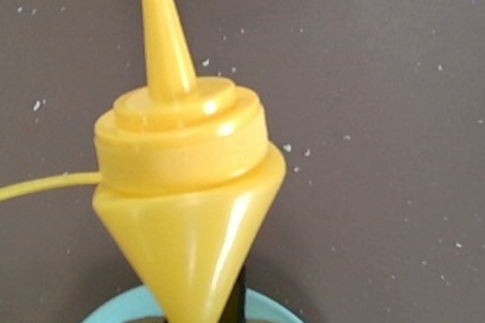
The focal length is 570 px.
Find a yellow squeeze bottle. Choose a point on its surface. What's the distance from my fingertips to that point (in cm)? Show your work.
Where the fingertips would meet: pixel (216, 299), depth: about 16.4 cm
Yellow squeeze bottle: pixel (193, 170), depth: about 11.4 cm
Forward = object depth - fingertip depth = 11.4 - 16.4 = -5.0 cm
Right of the fingertips: about -0.1 cm
Down from the fingertips: about -4.4 cm
Total distance = sqrt(forward^2 + right^2 + down^2) = sqrt((-5.0)^2 + (-0.1)^2 + (-4.4)^2) = 6.7 cm
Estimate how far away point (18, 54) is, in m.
0.39
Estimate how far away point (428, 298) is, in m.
0.35
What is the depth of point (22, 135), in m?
0.38
